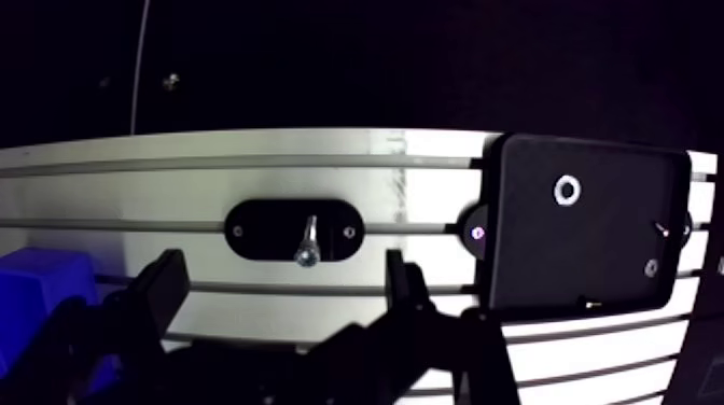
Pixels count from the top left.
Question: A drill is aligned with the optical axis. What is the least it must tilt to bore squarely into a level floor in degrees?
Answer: 10

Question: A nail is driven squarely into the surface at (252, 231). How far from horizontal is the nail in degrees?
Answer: 85

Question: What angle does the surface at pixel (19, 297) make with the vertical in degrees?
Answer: 2

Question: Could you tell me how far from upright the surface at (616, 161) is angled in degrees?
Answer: 89

